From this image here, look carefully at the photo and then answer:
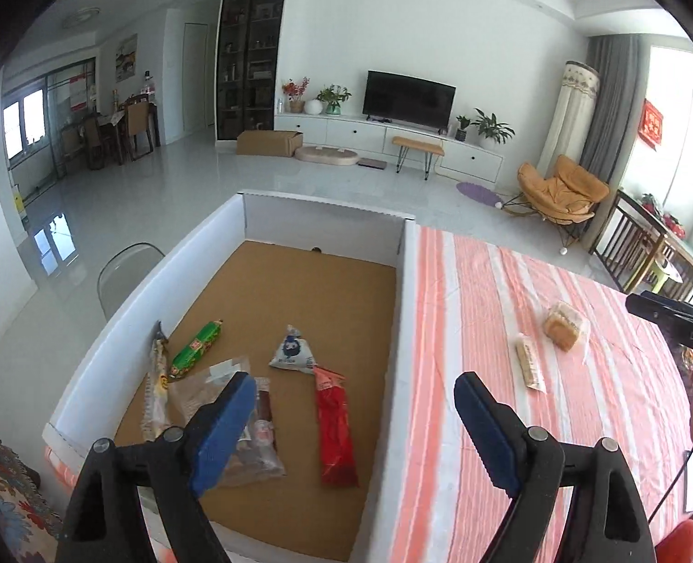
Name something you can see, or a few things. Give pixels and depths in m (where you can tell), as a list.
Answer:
- long clear packet [156, 387]
- red packet [333, 433]: 0.242 m
- striped cloth [487, 304]: 0.432 m
- white-walled box [405, 327]: 0.246 m
- clear chair [124, 268]
- blue-and-white pouch [294, 355]: 0.298 m

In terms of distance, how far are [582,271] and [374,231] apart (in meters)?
2.11

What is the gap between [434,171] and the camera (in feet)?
8.43

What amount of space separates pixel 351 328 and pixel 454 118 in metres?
2.81

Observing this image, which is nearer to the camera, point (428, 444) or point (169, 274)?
point (428, 444)

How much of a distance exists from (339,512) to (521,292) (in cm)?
48.1

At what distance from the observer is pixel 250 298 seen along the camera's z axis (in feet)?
1.25

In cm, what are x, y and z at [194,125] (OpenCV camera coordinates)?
(-235.9, -245.3, 342.9)

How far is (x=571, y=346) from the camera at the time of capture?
13.84 inches

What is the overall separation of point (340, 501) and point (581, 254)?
2663 mm

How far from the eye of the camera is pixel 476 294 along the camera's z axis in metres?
0.45

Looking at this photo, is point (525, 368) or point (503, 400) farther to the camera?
point (525, 368)

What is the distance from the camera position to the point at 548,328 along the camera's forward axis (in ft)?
1.24

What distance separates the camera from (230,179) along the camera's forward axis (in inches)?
84.98

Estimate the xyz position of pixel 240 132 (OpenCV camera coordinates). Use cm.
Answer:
(-123.8, -174.7, 278.9)

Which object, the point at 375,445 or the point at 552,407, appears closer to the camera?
the point at 375,445

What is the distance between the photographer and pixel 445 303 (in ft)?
1.39

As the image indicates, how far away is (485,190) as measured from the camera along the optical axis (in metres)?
2.48
